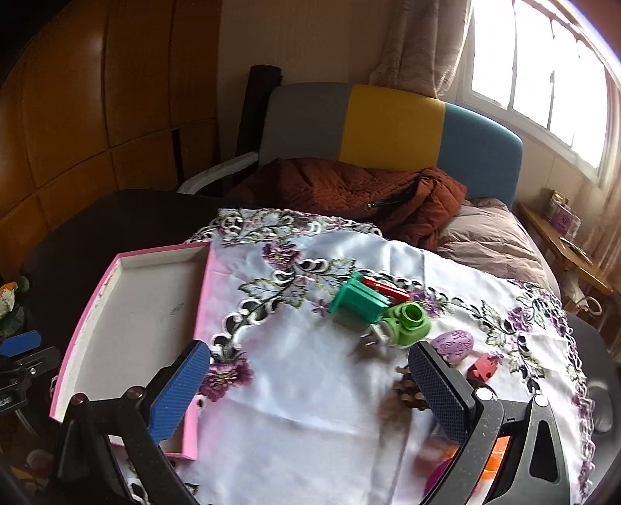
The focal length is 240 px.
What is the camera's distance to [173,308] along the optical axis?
0.276m

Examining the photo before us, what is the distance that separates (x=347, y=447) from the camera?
17.2 centimetres

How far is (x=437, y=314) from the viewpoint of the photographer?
1.004ft

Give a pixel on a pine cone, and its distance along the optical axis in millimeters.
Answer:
[408,394], 205 millimeters

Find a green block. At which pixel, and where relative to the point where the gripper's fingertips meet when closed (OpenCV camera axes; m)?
(357,301), offset (0.057, -0.001, 0.153)

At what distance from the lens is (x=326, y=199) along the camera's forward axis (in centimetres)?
63.3

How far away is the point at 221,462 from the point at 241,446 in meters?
0.026

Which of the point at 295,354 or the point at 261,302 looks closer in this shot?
the point at 295,354

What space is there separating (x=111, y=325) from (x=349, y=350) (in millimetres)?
319

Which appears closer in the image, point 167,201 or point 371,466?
point 371,466

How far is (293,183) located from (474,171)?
0.690 meters

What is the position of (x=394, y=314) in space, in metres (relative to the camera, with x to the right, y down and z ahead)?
(0.099, 0.049, 0.259)

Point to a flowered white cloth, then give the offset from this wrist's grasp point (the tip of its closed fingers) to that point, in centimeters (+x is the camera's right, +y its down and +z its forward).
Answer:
(311,389), offset (0.1, 8.0, 8.8)

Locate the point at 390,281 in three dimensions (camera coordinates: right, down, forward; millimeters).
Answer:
(123, 14, 348)

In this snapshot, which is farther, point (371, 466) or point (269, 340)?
point (269, 340)

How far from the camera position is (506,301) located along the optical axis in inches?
12.94

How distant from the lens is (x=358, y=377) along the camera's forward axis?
0.232 m

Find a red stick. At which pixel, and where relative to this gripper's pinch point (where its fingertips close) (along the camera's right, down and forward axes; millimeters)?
(386, 289), offset (102, -12, 176)

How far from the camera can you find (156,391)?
0.064 m

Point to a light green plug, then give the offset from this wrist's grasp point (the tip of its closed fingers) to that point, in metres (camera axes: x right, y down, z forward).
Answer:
(404, 324), offset (0.105, 0.023, 0.118)

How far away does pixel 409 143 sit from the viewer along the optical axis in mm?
745

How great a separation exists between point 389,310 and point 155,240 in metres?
0.439

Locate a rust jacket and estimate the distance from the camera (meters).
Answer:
(349, 194), 0.675 meters
